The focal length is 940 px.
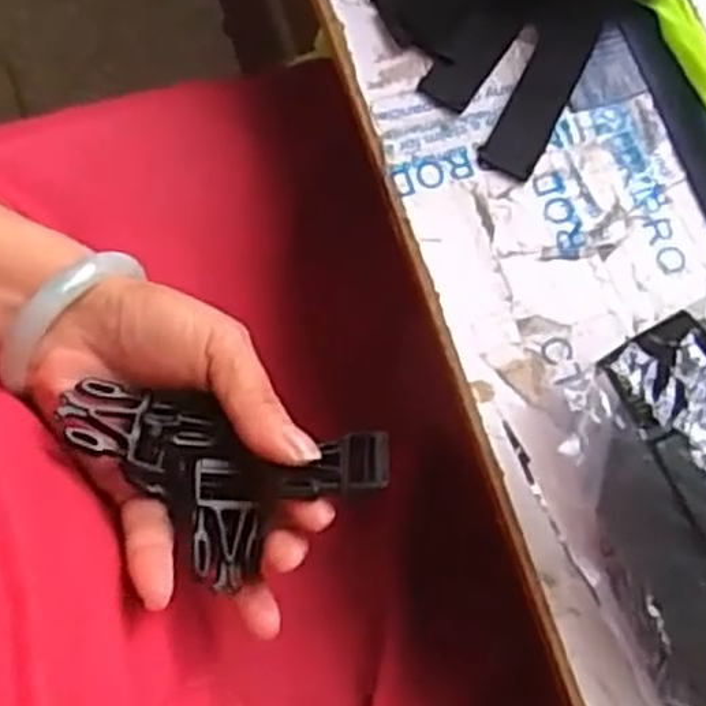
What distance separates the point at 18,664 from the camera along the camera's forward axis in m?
0.313

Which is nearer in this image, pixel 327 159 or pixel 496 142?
pixel 496 142

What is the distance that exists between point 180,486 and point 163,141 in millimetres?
188

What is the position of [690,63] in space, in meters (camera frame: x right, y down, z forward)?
(0.149, -0.127, 0.392)

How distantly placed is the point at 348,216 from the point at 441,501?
0.474 ft

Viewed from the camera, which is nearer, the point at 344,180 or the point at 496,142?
the point at 496,142

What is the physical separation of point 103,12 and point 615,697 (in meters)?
1.185

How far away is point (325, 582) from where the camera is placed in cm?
46.2

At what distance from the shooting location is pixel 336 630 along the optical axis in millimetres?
457

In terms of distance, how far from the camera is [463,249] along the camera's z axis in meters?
0.395

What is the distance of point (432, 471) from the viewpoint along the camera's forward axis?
0.470 meters

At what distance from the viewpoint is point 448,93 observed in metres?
0.407

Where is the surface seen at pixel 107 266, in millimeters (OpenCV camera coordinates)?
(-99, -36, 387)

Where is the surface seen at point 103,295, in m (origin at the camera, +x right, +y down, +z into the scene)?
(-0.097, -0.024, 0.377)

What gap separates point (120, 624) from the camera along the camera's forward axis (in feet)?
1.165

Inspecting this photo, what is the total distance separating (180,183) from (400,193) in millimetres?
127

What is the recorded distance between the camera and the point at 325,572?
1.519 feet

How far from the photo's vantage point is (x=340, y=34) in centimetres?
41.5

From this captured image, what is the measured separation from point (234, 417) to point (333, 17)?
188mm

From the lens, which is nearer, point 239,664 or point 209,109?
point 239,664

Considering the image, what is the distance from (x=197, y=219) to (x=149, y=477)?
0.455 feet
